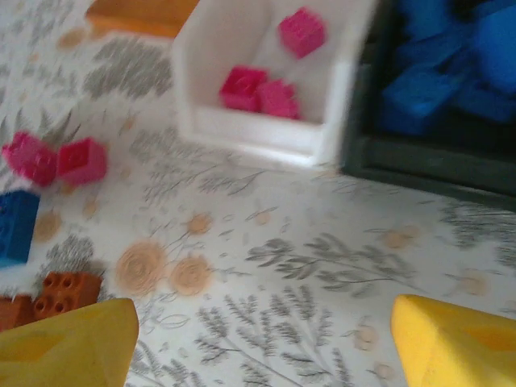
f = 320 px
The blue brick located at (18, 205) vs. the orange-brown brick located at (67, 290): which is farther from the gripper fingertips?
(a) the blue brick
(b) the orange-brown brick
a
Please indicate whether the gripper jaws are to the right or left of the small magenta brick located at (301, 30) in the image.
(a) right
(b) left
b
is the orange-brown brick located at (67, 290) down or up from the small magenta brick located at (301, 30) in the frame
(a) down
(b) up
a
